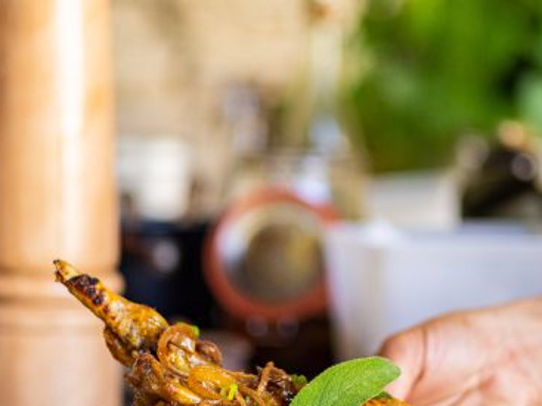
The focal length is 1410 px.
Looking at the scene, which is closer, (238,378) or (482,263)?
(238,378)

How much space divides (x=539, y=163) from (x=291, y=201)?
98 centimetres

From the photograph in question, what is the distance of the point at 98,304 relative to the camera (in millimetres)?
741

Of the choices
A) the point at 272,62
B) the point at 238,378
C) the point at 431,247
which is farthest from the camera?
the point at 272,62

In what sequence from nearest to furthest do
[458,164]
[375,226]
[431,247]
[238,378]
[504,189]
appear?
[238,378] → [431,247] → [375,226] → [504,189] → [458,164]

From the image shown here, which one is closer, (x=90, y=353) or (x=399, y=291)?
(x=90, y=353)

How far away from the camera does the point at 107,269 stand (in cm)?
117

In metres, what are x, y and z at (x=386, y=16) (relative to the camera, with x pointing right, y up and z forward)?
(0.27, 0.43, 3.24)

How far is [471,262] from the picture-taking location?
4.38ft

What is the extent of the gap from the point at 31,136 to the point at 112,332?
40 centimetres

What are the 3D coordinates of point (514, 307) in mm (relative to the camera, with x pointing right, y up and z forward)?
(179, -77, 1023)

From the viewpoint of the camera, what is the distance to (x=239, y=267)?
1.65 meters

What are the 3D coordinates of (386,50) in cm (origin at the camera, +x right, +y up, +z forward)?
(26, 35, 319)

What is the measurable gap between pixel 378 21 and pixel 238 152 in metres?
1.32

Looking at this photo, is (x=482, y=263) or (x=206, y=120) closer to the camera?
(x=482, y=263)

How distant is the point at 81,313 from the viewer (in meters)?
1.12

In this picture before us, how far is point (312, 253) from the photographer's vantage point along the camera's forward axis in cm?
167

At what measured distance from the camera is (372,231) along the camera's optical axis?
1.58 m

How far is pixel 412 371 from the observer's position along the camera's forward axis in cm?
97

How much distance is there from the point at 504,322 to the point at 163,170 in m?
4.48

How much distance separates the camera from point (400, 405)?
77 cm

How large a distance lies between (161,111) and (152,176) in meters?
0.62

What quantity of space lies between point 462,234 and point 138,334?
90cm
